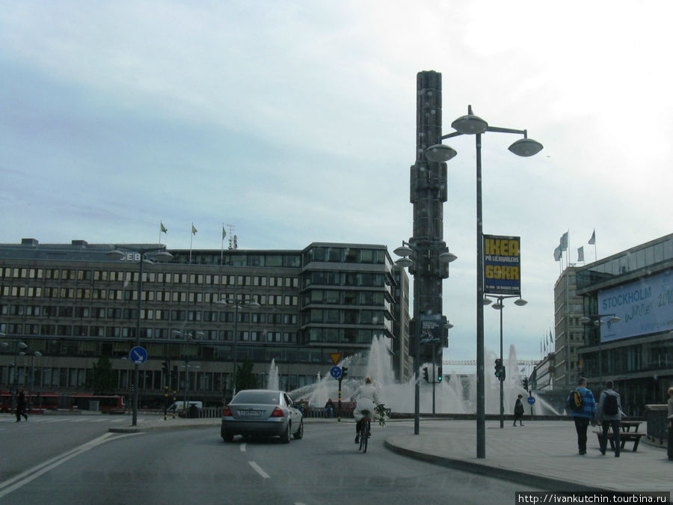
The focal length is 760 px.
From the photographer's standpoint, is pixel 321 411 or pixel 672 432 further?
pixel 321 411

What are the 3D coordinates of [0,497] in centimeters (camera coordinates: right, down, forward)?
(-422, 307, 949)

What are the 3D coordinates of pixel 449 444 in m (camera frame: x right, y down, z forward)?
(2.88, 4.92, 19.33)

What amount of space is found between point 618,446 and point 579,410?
1167mm

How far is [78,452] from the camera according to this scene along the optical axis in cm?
1595

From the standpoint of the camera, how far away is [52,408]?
73438 mm

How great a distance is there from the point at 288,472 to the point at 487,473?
3.34 meters

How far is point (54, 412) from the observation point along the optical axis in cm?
6444

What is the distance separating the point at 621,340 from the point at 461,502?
234 feet

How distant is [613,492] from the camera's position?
30.2 feet

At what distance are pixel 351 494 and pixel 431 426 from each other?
28.4 m

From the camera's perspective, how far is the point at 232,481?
11352mm

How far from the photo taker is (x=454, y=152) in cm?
1599

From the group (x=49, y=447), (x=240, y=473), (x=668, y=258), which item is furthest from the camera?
(x=668, y=258)

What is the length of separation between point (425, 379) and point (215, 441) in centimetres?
3411

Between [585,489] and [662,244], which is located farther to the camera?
[662,244]

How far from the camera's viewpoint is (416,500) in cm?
966

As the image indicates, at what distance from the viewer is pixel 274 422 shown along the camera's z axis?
19281mm

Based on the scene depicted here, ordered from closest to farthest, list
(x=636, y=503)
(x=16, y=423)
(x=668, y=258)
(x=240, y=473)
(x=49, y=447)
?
(x=636, y=503)
(x=240, y=473)
(x=49, y=447)
(x=16, y=423)
(x=668, y=258)

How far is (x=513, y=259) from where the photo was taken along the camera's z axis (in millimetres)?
16281

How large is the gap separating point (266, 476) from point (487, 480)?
3.51m

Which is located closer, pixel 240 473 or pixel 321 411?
pixel 240 473

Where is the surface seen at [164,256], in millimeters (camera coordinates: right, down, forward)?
(-6297, 164, 27609)
